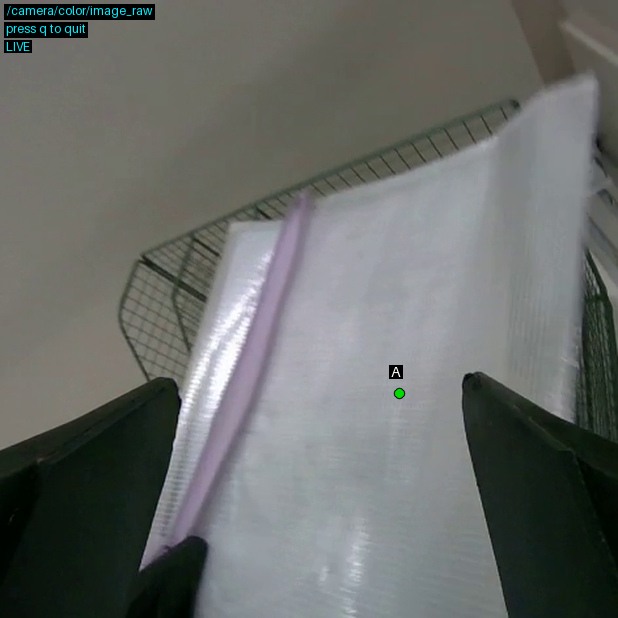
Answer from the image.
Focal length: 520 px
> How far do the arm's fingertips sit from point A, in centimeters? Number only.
12.7
